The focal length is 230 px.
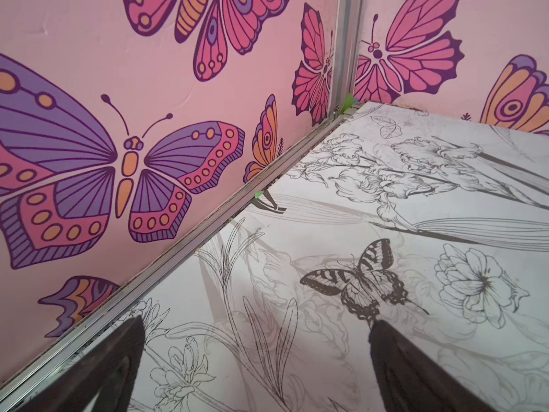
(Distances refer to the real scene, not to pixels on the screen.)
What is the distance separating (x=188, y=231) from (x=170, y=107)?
0.498 feet

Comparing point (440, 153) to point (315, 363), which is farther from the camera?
point (440, 153)

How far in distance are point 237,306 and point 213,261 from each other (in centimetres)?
4.9

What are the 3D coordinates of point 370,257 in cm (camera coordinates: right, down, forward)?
(8.3, 4.2, 21.4)

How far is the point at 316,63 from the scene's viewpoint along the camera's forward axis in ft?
1.273

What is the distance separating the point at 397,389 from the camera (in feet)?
0.296

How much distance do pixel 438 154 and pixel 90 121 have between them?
0.376 m

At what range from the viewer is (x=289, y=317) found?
0.183 m

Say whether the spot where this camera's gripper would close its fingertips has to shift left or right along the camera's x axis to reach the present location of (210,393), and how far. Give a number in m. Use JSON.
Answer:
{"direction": "left", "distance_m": 0.034}

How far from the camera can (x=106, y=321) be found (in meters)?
0.196

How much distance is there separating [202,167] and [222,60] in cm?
11.4

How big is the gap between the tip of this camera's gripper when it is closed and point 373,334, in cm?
5.2

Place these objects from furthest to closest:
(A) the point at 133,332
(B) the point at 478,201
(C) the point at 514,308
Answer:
(B) the point at 478,201, (C) the point at 514,308, (A) the point at 133,332

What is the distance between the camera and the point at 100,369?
0.209 ft

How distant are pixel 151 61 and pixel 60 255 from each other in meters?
0.183

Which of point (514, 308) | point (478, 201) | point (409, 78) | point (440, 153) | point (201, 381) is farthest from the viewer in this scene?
point (409, 78)

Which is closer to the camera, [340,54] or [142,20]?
[142,20]

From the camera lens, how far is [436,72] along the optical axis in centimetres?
37.2

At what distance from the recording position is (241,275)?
0.209m

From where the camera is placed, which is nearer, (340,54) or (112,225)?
(112,225)

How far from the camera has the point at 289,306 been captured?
0.617ft

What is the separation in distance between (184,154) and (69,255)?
143 mm

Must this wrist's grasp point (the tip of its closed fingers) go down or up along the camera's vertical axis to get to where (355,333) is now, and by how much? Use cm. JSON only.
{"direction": "down", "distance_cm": 3.7}

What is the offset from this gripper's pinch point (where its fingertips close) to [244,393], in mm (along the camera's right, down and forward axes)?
(-11, 65, 57)

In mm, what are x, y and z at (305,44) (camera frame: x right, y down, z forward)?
(45, -227, 346)

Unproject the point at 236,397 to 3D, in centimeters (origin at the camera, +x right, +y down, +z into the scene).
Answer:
(-2.5, 11.7, 15.1)

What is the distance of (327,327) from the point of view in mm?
177
